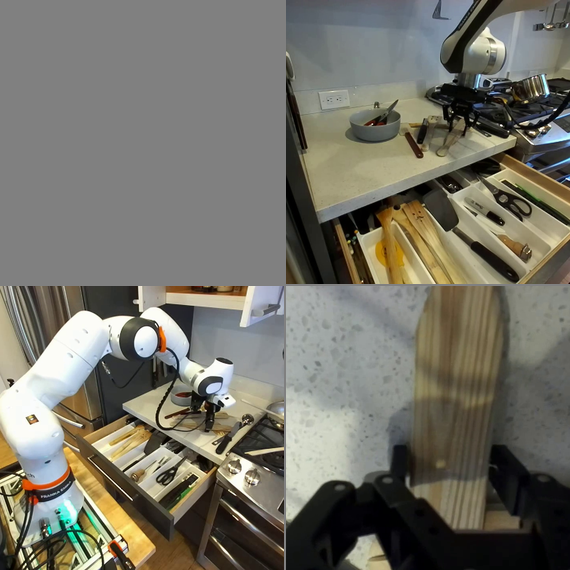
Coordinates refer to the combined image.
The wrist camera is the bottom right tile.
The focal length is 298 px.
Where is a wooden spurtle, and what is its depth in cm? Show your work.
Pixel: (454, 384)
Opposite edges: (413, 404), (492, 408)
Apparent size = √((492 - 413)² + (408 - 404)²) = 79 px
Real size ≈ 4.1 cm
Depth = focal length · real size / apparent size = 298 · 4.1 / 79 = 15.5 cm
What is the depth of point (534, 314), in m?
0.149
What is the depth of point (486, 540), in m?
0.093
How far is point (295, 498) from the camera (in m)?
0.169
